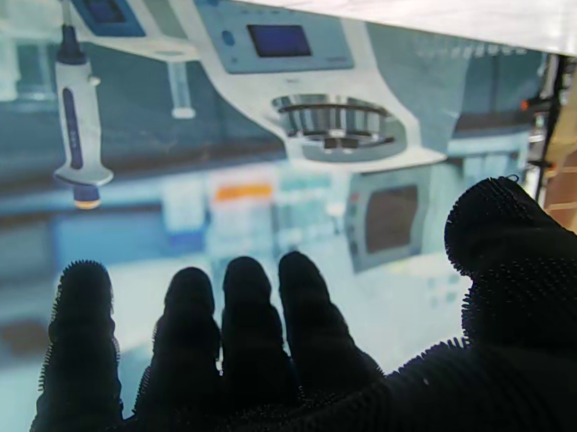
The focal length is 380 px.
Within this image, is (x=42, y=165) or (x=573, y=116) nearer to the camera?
(x=42, y=165)

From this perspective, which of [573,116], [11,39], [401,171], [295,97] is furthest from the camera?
[573,116]

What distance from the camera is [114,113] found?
1.939ft

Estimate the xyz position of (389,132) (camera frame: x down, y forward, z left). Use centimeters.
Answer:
(-19.7, 91.1, -23.4)

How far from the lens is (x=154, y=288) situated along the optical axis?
632 mm

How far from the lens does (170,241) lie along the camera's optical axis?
64.4 cm

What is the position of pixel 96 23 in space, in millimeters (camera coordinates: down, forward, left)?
(-298, 574, 297)

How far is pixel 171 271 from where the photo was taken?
647 mm

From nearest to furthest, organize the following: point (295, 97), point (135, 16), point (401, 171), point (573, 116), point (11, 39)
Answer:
point (11, 39) → point (135, 16) → point (295, 97) → point (401, 171) → point (573, 116)

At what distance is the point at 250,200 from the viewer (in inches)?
28.65

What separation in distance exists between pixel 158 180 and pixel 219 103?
18.0cm

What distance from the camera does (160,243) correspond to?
0.635 m

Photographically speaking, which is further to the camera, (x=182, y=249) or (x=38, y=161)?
(x=182, y=249)

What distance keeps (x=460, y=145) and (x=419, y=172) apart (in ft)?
0.543

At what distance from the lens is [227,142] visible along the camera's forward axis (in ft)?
2.284

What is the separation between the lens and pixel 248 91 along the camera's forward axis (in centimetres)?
71.5

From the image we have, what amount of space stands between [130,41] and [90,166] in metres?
0.214

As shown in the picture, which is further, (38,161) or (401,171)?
(401,171)

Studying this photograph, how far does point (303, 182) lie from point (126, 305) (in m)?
0.411

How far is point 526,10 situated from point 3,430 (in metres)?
0.903

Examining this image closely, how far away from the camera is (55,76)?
21.47 inches

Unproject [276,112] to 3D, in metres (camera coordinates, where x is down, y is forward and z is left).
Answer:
(-0.203, 0.751, 0.025)

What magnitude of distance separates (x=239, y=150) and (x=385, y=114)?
0.386 metres
